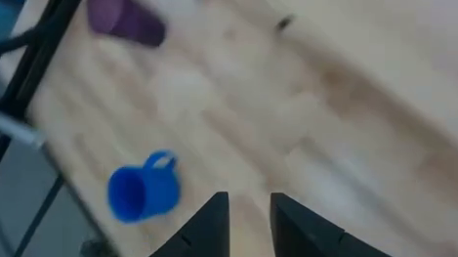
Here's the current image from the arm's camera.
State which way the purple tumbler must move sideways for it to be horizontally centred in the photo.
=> right
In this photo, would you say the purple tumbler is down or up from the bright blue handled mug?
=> up
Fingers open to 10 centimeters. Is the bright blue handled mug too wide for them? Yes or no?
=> No.
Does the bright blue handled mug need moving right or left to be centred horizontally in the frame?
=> right
